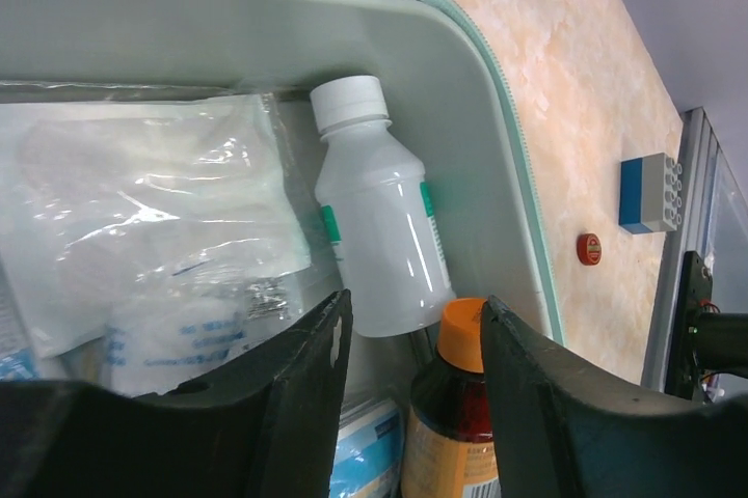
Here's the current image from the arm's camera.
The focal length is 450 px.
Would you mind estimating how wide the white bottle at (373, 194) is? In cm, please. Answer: 4.2 centimeters
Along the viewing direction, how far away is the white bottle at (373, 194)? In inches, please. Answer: 6.4 inches
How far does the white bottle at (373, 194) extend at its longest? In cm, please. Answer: 10.1 centimeters
